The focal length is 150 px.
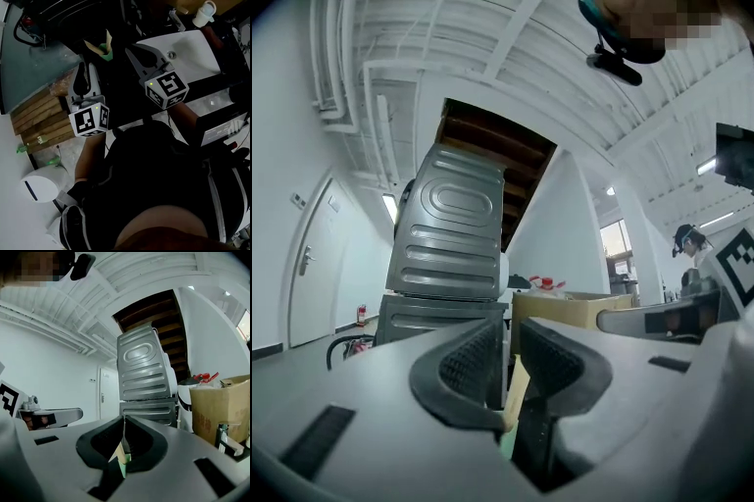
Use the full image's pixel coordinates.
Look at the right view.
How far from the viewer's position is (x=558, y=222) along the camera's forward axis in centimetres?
152.2

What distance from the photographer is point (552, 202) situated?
1.660 metres

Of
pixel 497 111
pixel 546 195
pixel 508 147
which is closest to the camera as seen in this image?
pixel 497 111

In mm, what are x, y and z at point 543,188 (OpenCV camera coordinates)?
(544, -854, 1857)

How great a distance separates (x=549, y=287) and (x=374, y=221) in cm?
346.9

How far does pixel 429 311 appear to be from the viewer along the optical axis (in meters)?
0.514

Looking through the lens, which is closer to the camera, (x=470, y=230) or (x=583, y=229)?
(x=470, y=230)

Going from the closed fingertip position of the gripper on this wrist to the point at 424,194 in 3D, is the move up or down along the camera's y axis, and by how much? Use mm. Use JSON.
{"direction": "up", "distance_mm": 312}

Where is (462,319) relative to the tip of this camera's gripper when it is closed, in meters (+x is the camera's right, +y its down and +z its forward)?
(-0.176, 0.222, 0.445)

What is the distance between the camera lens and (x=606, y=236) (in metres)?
3.351

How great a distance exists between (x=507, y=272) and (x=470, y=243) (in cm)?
24.1

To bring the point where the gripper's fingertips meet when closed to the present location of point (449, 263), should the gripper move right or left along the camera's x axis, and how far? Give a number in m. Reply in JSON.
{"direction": "left", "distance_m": 0.233}

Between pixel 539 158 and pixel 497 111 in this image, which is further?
pixel 539 158

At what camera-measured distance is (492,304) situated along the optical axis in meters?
0.624

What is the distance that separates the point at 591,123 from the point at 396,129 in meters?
2.266

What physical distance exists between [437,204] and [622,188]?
2.331 m

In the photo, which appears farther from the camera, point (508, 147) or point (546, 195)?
point (546, 195)

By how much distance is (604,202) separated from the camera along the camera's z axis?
98.72 inches

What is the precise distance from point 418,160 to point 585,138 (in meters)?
1.949

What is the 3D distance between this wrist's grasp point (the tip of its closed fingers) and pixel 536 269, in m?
1.672

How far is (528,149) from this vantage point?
56.79 inches

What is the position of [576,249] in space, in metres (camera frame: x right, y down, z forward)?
(0.669, -0.012, 1.249)

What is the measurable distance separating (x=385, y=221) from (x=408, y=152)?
212.3 cm

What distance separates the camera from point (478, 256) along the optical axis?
2.162 feet

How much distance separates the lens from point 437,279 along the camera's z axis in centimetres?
55.8

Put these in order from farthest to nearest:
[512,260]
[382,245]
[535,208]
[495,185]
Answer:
[382,245]
[512,260]
[535,208]
[495,185]

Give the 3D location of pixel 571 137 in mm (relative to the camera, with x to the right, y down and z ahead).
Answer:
(703, -1186, 1230)
